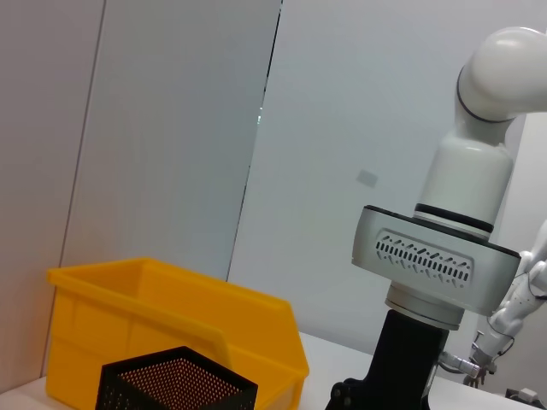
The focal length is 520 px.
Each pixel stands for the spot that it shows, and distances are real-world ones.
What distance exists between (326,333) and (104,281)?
0.436 meters

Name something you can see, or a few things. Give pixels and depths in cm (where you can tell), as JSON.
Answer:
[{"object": "black mesh pen holder", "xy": [174, 383]}, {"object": "yellow trash can", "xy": [171, 325], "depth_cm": 41.4}]

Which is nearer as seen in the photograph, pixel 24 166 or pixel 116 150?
pixel 24 166

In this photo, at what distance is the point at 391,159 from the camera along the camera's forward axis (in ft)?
2.669

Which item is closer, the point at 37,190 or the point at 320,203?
the point at 37,190

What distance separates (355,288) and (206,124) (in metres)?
0.351

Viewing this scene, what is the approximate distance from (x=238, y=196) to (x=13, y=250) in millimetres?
457

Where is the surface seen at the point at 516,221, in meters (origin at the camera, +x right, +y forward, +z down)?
(1.136, 2.404, 0.066)

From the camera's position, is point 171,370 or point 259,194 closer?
point 171,370

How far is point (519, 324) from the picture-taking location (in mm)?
1846

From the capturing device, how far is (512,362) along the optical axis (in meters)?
2.420

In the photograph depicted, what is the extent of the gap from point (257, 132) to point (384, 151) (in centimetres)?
21.5

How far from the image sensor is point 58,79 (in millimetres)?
470

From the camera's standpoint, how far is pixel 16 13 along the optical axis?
1.370ft

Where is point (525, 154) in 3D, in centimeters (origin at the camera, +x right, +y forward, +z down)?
(116.4, 238.4, -24.1)

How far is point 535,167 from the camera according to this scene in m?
2.370

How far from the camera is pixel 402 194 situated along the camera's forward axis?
0.808 m

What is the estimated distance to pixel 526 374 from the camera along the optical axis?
239.5cm
